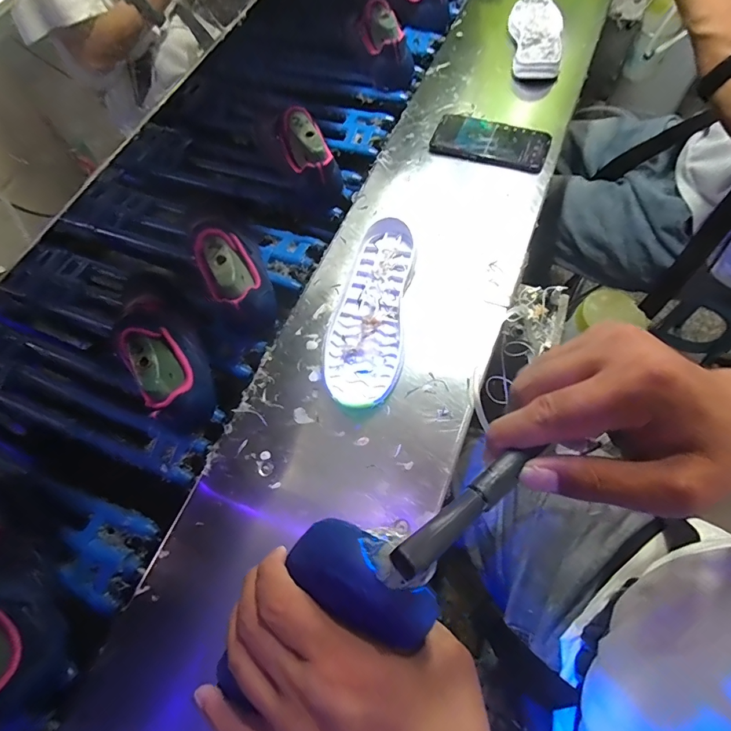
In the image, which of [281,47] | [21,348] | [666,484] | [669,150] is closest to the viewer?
[666,484]

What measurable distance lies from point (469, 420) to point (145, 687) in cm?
41.3

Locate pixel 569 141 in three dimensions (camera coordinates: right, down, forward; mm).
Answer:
(413, -456, 855)

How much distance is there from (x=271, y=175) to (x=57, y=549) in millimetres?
579

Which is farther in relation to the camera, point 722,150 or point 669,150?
point 669,150

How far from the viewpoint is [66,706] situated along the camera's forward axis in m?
0.392

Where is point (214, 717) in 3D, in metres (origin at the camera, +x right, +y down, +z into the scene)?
(-0.083, 0.192, 0.230)

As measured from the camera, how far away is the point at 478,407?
436mm

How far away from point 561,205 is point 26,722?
37.58 inches

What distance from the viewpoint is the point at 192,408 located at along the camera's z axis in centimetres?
46.5

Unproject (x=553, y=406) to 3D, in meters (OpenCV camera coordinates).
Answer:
(0.089, 0.019, 0.199)

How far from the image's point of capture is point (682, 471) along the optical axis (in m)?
0.180

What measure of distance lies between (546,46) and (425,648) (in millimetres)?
827

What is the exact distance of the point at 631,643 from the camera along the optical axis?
1.017 feet

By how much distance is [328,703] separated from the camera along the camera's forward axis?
0.187 meters

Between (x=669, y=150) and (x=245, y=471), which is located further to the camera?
(x=669, y=150)

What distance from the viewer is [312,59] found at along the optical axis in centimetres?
81.1

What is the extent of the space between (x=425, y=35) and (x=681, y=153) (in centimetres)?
49.4

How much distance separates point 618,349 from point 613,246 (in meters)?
0.604

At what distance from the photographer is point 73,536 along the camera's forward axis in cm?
45.5

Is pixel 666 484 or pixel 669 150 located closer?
pixel 666 484

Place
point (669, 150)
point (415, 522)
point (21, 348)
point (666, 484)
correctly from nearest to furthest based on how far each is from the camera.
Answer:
point (666, 484), point (415, 522), point (21, 348), point (669, 150)

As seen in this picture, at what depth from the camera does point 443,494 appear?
40.7 centimetres
